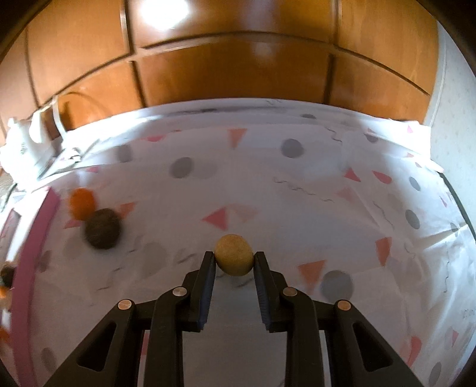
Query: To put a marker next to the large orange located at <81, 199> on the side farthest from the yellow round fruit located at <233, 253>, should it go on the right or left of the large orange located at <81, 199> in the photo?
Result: Left
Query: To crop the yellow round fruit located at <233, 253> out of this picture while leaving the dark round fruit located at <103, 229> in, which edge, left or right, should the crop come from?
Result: Right
